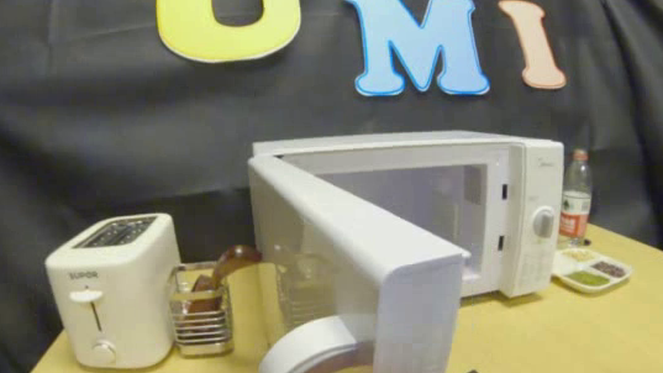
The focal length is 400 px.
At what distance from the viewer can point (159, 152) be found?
2.317ft

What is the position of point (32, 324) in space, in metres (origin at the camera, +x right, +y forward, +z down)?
(-0.675, 0.661, 0.353)

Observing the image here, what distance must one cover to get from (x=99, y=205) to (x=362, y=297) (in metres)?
0.728

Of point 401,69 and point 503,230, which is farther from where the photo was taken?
point 401,69

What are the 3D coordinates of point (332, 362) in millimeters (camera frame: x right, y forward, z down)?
(2, 119, 66)

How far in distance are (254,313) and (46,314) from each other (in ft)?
1.755

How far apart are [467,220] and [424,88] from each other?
43.6 centimetres

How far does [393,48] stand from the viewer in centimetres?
84.6

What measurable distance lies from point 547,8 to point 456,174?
894 mm

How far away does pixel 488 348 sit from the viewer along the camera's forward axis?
43.3 cm

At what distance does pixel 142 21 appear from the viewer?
0.668 metres

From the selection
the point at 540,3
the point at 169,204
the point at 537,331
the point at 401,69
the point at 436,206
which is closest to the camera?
the point at 537,331

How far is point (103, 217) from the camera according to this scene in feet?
2.249

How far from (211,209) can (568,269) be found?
2.316 feet

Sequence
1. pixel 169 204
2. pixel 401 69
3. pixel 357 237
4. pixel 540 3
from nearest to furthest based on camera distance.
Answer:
pixel 357 237, pixel 169 204, pixel 401 69, pixel 540 3

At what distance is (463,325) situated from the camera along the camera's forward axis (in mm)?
493

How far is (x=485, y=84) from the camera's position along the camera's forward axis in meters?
0.918

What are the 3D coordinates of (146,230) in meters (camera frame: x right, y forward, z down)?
(-0.253, 0.495, 0.066)

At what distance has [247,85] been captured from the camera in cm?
75.0

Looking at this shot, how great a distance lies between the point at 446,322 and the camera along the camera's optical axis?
4.63 inches

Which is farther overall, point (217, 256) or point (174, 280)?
point (217, 256)

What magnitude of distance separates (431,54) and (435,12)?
0.440 ft

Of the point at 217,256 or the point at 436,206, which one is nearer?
the point at 436,206
